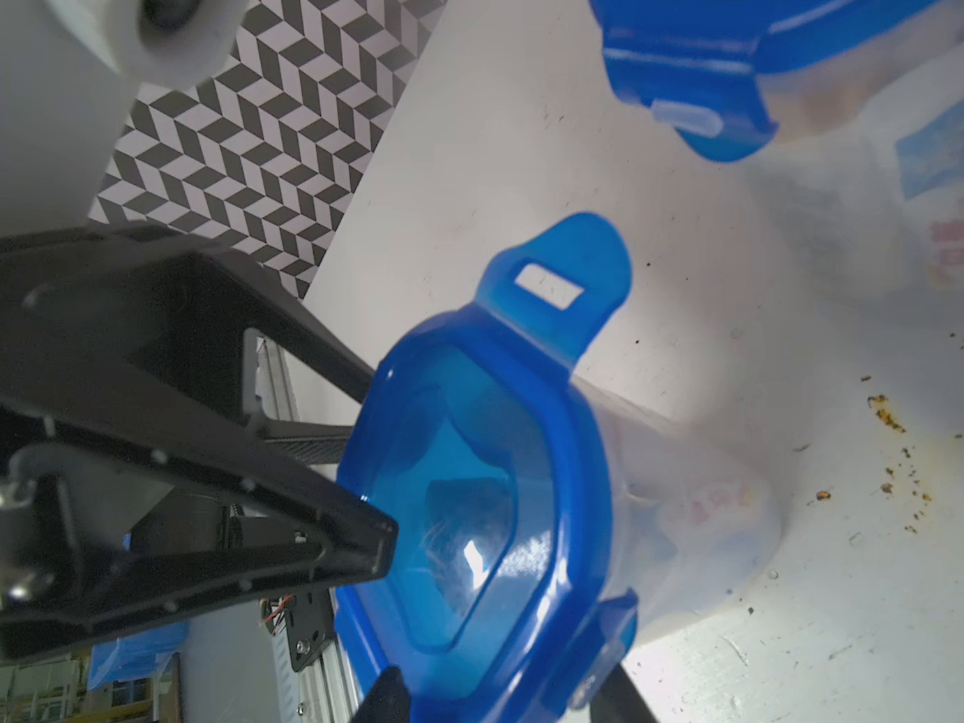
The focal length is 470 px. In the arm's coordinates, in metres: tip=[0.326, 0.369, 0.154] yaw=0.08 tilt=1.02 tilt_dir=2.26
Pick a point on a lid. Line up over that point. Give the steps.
Lid: at (692, 40)
Going straight down, the gripper lands at: (472, 688)
Error right in the image ≈ 0.061 m
Error up in the image ≈ 0.096 m
Image right, in the arm's axes = (cos(yaw), sin(yaw)) = (cos(0.08), sin(0.08)) = (0.997, 0.080)
Image up, in the arm's axes = (-sin(yaw), cos(yaw)) = (-0.080, 0.997)
Move = error right × image right + error up × image up = 0.061 × (0.997, 0.080) + 0.096 × (-0.080, 0.997) = (0.053, 0.101) m
Target = tip + move = (0.326, 0.369) + (0.053, 0.101) = (0.379, 0.470) m
Length of the move = √(0.053² + 0.101²) = 0.114 m
Lined up already (within 0.02 m)? 0.114 ≥ 0.02, so no
